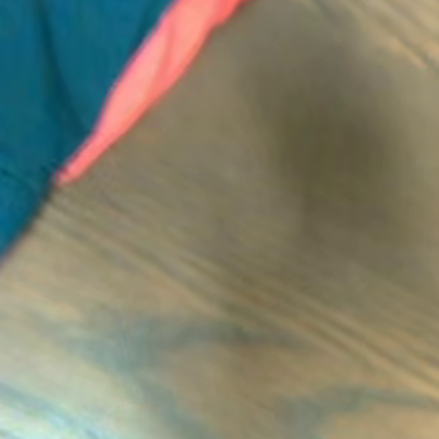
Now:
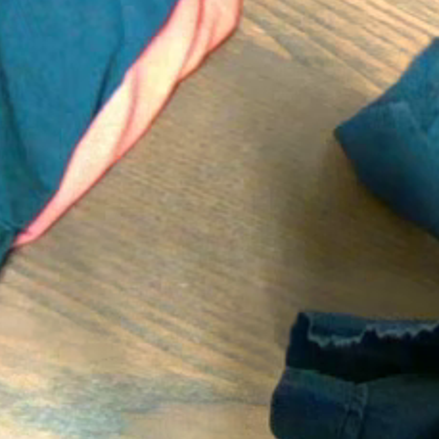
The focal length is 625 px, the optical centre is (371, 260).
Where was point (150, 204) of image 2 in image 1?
[182, 150]
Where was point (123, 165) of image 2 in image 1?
[157, 109]
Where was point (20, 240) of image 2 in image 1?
[60, 179]
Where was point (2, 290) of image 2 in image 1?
[44, 226]
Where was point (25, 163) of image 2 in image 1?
[66, 105]
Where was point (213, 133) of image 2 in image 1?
[243, 83]
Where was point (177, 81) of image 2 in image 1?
[210, 27]
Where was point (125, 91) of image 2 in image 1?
[160, 34]
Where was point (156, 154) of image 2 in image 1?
[188, 101]
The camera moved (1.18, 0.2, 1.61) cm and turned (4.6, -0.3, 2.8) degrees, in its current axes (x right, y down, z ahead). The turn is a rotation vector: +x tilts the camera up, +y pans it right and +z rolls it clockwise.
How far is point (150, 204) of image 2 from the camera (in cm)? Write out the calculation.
In image 1: (182, 150)
Lens distortion: small
Without the rotation = (182, 150) rotated by (-4.6, 0.3, -2.8) degrees = (184, 210)
Disparity in x = 184 − 150 = 34 px
Pixels from centre = 184 − 371 = -187 px
Depth = (focal length × move right − pixels from centre × move ahead) / disparity = (625 × 1.18 − (-187) × 1.61) / 34 = (737.5 − (-301.07)) / 34 = 1038.57 / 34 = 30.5 cm
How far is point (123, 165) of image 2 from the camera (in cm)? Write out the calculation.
In image 1: (157, 109)
Lens distortion: small
Without the rotation = (157, 109) rotated by (-4.6, 0.3, -2.8) degrees = (158, 172)
Disparity in x = 158 − 123 = 35 px
Pixels from centre = 158 − 371 = -213 px
Depth = (focal length × move right − pixels from centre × move ahead) / disparity = (625 × 1.18 − (-213) × 1.61) / 35 = (737.5 − (-342.93)) / 35 = 1080.43 / 35 = 30.9 cm
